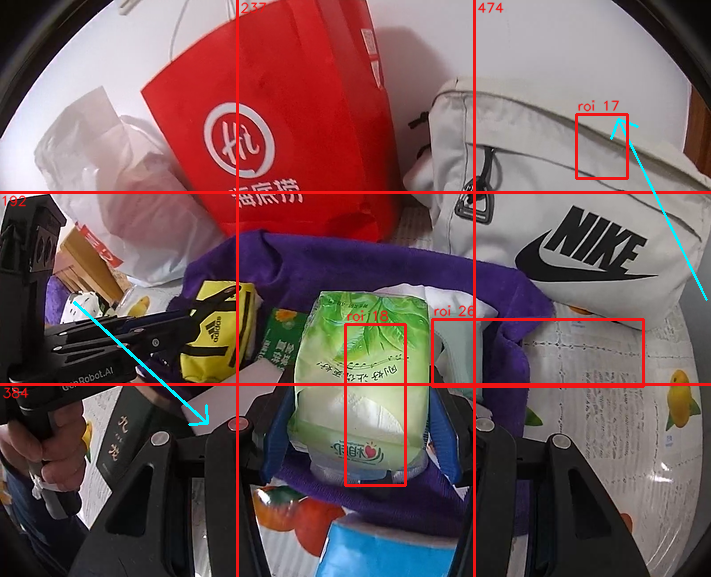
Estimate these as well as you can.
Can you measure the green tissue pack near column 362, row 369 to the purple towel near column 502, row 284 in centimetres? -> 15.9 cm.
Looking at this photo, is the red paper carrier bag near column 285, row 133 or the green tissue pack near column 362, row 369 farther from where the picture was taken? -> The red paper carrier bag.
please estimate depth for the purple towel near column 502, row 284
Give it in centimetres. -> 20.5 cm.
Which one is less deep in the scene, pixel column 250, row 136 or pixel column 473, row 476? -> Pixel column 473, row 476.
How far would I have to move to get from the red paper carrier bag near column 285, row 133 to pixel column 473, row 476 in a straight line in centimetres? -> 24.9 cm.
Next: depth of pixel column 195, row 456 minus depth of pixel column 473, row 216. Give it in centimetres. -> -14.2 cm.
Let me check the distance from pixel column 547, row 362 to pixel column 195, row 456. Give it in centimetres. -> 24.0 cm.
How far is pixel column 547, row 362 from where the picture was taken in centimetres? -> 18.6 cm.
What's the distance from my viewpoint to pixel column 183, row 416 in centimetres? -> 18.7 cm.
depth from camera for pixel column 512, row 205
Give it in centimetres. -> 18.0 cm.
